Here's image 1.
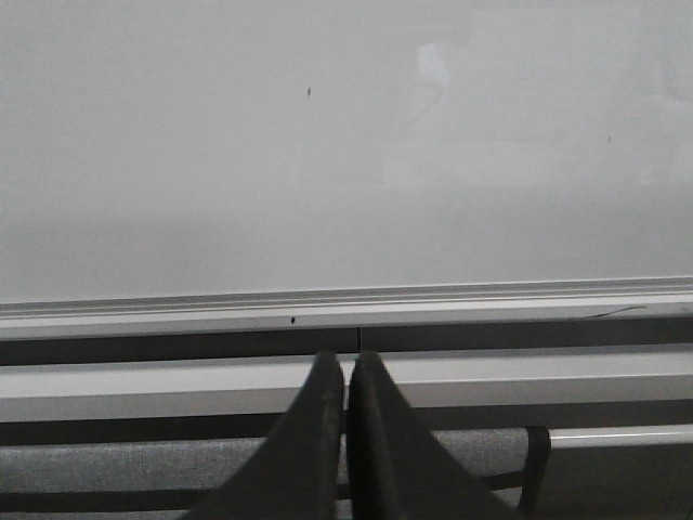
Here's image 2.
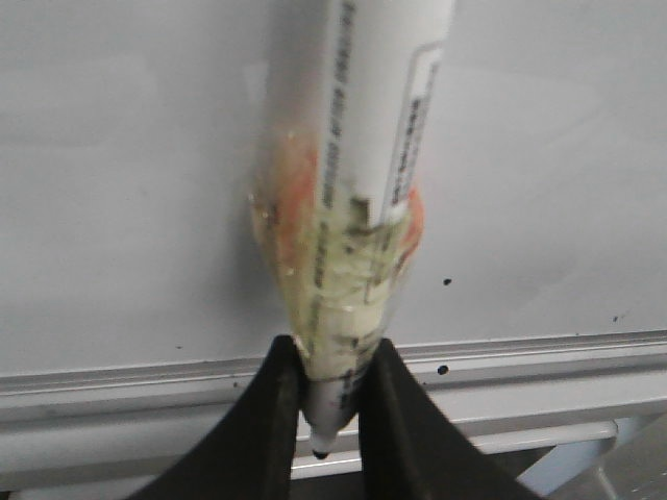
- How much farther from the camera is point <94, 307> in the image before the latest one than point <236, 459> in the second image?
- 6.3 inches
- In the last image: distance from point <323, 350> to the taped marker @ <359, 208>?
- 1.3 inches
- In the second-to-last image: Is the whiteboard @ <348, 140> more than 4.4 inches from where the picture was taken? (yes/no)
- yes
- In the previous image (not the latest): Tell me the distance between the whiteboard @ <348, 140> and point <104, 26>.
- 3.2 inches
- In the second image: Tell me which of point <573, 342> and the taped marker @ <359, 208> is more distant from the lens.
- point <573, 342>
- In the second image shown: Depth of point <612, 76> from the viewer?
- 3.6 inches
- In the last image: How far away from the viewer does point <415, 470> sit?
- 2.7 inches
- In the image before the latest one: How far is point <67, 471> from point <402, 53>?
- 10.9 inches
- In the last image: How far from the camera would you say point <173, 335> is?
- 5.2 inches
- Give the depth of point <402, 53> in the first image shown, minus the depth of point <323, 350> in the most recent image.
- 2.6 inches
